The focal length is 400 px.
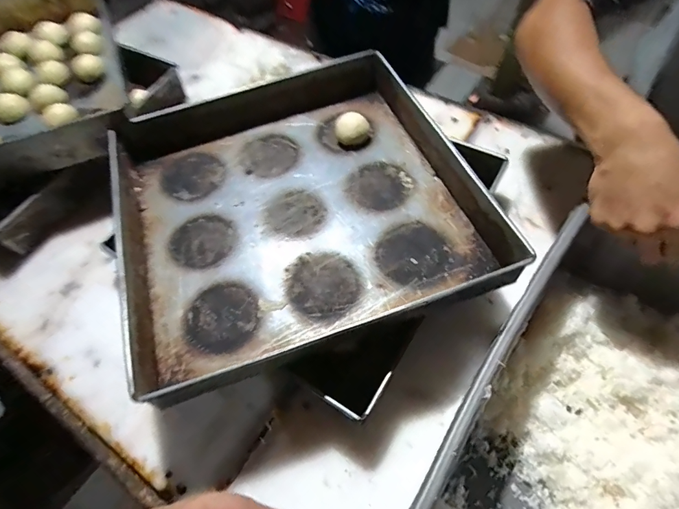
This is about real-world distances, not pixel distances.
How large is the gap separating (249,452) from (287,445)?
0.150 feet

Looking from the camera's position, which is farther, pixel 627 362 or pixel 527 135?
pixel 527 135

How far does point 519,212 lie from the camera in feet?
1.911

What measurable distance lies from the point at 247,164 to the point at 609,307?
48.8 cm

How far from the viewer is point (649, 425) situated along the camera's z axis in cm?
40.5

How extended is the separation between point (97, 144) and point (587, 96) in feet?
2.028

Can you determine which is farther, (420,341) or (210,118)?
(210,118)

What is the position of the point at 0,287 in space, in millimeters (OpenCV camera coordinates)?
(-499, 48, 549)

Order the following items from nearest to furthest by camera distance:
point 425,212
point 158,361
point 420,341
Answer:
point 158,361
point 420,341
point 425,212

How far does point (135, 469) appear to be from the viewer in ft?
1.395

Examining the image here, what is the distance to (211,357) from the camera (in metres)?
0.422

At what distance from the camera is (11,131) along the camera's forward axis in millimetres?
621

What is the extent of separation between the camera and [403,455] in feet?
1.399

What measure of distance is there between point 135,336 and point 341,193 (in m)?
0.304

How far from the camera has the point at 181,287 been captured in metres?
0.468

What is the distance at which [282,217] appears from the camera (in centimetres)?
51.5

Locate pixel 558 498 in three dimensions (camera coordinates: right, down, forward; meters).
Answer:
(0.208, 0.234, 0.394)

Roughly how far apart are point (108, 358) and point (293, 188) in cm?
32.5

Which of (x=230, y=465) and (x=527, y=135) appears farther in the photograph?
(x=527, y=135)

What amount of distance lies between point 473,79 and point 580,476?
252.0 centimetres

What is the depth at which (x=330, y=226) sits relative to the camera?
19.92 inches

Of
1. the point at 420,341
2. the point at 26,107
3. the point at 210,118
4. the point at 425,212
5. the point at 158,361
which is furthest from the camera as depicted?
the point at 26,107

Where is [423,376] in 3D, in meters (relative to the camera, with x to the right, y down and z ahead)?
(0.093, 0.137, 0.451)
